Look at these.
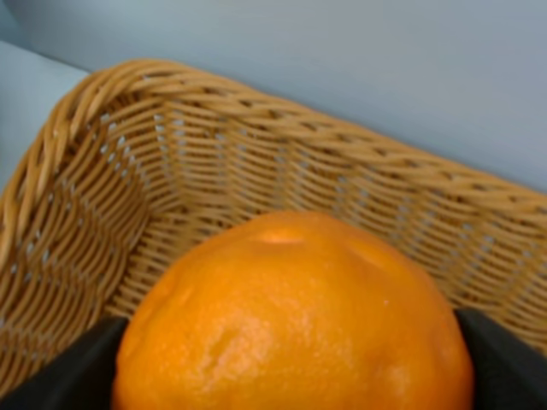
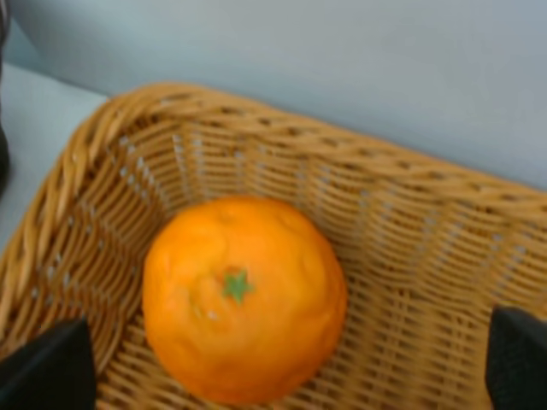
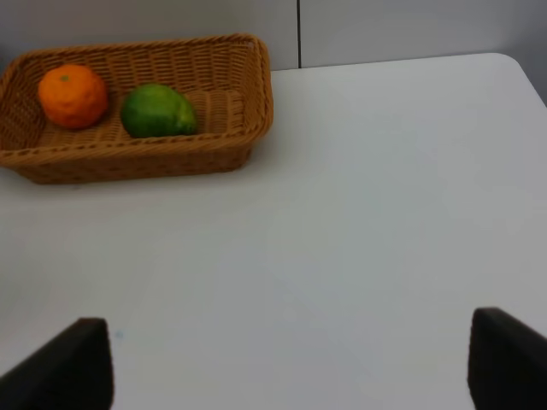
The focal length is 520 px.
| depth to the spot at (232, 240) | 501 millimetres |
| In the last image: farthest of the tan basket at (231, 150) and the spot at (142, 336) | the tan basket at (231, 150) |
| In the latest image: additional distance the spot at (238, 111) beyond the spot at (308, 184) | 91 millimetres |
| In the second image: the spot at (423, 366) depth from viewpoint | 257 millimetres |
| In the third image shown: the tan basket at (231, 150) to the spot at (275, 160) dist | 67 millimetres |
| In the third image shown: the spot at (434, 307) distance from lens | 440 millimetres |
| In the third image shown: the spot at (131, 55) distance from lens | 641 millimetres |
